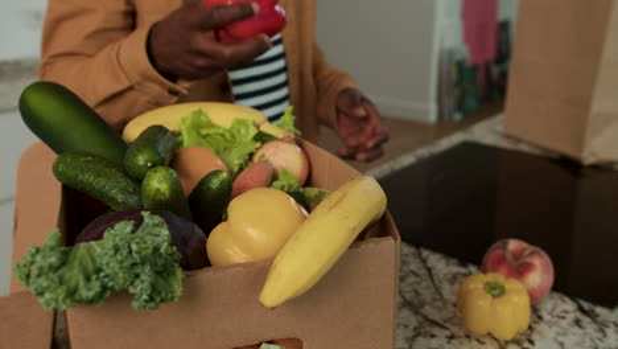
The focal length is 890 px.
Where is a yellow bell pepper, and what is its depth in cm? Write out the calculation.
Pixel: (254, 226)
Edge pixels: (209, 257), (295, 201)
Apparent size = sqrt((295 - 209)^2 + (257 - 201)^2) = 103 px
True size: about 10.5 cm
Distance from the camera = focal length * true size / apparent size = 890 * 10.5 / 103 = 90.7 cm
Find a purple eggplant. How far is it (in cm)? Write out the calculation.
Pixel: (176, 228)
Edge pixels: (94, 220), (205, 245)
Apparent size = sqrt((205 - 94)^2 + (245 - 220)^2) = 114 px
True size: about 11.8 cm
Distance from the camera = focal length * true size / apparent size = 890 * 11.8 / 114 = 92.1 cm
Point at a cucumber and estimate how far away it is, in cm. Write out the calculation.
Pixel: (68, 122)
Edge pixels: (21, 93), (123, 156)
Apparent size = sqrt((123 - 21)^2 + (156 - 93)^2) = 120 px
True size: about 16.0 cm
Distance from the camera = focal length * true size / apparent size = 890 * 16.0 / 120 = 118.7 cm
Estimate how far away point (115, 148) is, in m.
1.17
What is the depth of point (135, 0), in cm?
165.9
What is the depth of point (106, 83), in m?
1.44
